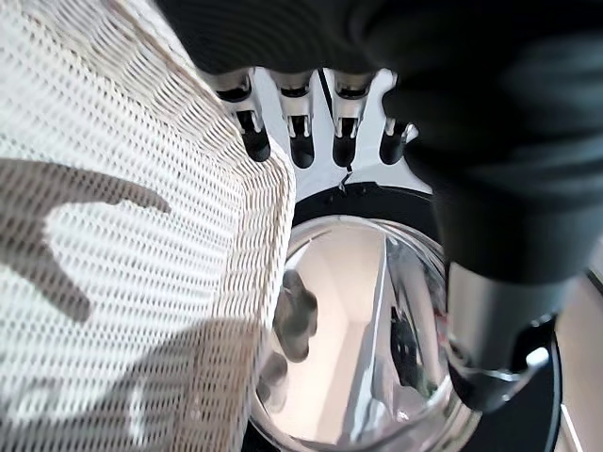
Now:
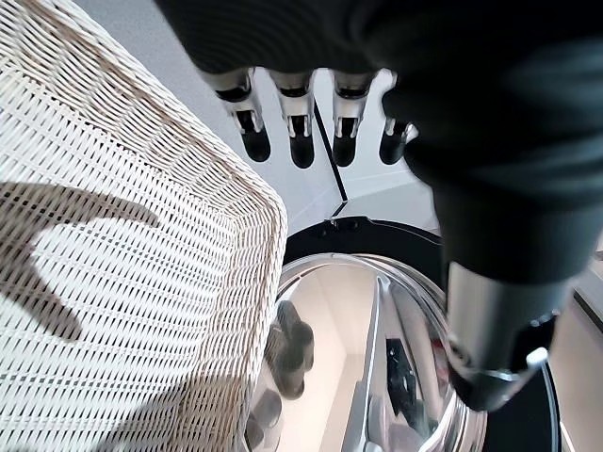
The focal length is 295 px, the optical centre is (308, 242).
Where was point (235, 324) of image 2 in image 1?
[245, 284]
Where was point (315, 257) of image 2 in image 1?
[323, 220]
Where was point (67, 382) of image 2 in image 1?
[85, 333]
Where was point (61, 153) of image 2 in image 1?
[64, 100]
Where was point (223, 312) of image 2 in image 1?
[234, 272]
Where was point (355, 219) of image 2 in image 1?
[364, 185]
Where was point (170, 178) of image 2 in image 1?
[176, 133]
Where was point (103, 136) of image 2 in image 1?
[106, 83]
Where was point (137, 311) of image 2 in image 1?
[149, 267]
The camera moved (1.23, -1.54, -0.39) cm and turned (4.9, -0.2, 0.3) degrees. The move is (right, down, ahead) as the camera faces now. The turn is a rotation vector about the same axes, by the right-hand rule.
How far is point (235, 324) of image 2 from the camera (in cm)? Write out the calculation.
Match in image 1: (245, 284)
Lens distortion: small
Without the rotation = (245, 284) rotated by (-4.9, 0.2, -0.3) degrees = (245, 310)
Shift in y = 310 - 324 = -14 px
Pixels from centre = 310 - 242 = 68 px
Depth = (focal length × move down - pixels from centre × move ahead) / shift = (295 × (-1.54) - 68 × (-0.39)) / (-14) = (-454.3 - (-26.52)) / (-14) = -427.78 / (-14) = 30.6 cm
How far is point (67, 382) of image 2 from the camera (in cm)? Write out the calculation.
Match in image 1: (85, 333)
Lens distortion: small
Without the rotation = (85, 333) rotated by (-4.9, 0.2, -0.3) degrees = (80, 362)
Shift in y = 362 - 382 = -20 px
Pixels from centre = 362 - 242 = 120 px
Depth = (focal length × move down - pixels from centre × move ahead) / shift = (295 × (-1.54) - 120 × (-0.39)) / (-20) = (-454.3 - (-46.8)) / (-20) = -407.5 / (-20) = 20.4 cm
